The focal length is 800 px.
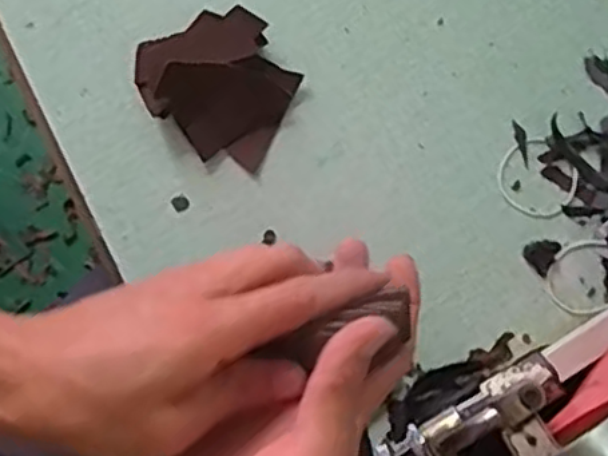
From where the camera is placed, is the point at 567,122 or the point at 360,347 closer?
the point at 360,347

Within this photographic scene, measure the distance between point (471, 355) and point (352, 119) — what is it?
0.171 m

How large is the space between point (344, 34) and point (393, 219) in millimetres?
131

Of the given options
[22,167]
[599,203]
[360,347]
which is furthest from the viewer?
[22,167]

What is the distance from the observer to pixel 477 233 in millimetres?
512

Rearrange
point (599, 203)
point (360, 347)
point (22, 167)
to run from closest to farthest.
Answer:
1. point (360, 347)
2. point (599, 203)
3. point (22, 167)

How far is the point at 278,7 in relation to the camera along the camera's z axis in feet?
1.759

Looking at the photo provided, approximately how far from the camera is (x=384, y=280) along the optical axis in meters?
0.363

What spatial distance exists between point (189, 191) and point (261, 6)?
0.134 m

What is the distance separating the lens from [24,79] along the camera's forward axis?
0.558m

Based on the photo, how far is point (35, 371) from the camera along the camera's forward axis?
0.318m

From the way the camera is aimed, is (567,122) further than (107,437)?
Yes

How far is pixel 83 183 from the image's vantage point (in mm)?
545

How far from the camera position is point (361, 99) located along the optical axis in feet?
1.738

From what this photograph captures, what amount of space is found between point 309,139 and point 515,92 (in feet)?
0.464

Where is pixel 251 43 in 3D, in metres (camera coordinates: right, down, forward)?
(-0.034, -0.122, 0.525)

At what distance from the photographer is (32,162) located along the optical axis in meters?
1.370

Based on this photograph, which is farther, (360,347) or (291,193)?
(291,193)

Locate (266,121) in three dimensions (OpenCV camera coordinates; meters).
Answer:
(-0.024, -0.071, 0.529)

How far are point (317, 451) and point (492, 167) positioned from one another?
0.272 m

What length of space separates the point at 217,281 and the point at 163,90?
8.18 inches

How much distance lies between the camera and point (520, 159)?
20.22 inches

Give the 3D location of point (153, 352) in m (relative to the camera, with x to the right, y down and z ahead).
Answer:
(-0.056, 0.046, 0.318)
